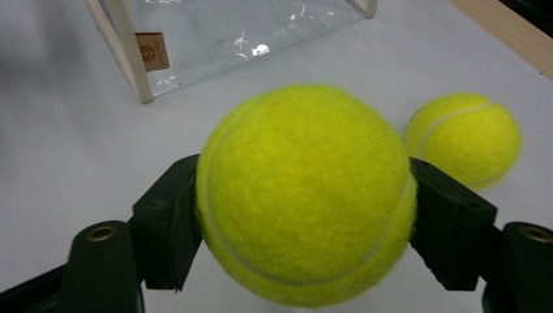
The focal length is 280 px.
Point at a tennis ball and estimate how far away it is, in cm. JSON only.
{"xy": [305, 184], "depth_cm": 6.6}
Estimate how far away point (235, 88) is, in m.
0.245
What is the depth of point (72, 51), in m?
0.255
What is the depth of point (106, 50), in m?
0.258
